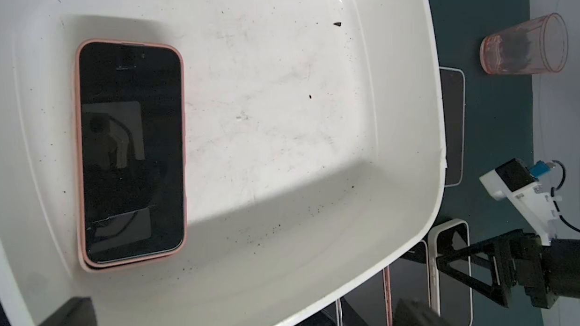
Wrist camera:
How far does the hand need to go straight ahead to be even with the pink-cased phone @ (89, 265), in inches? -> 4.0
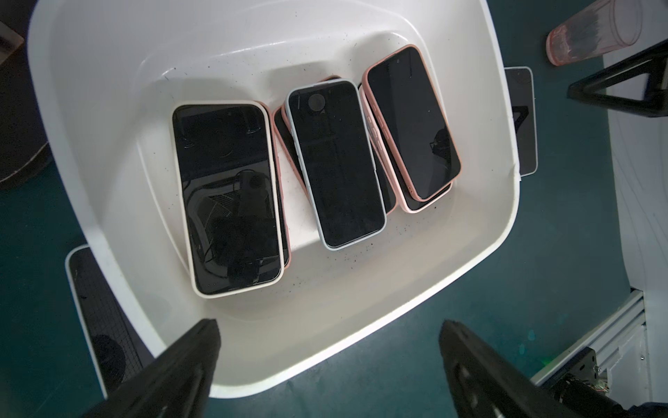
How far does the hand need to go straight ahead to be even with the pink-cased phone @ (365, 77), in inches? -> 7.7
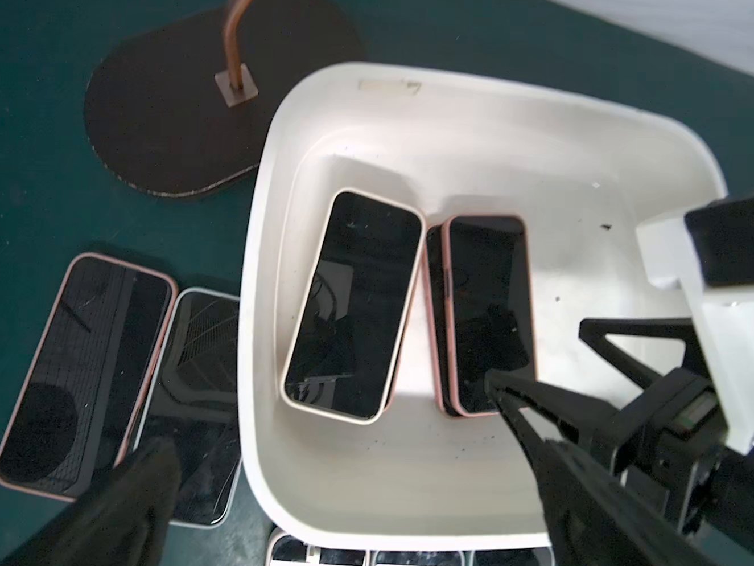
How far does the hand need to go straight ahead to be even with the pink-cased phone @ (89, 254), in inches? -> 7.1
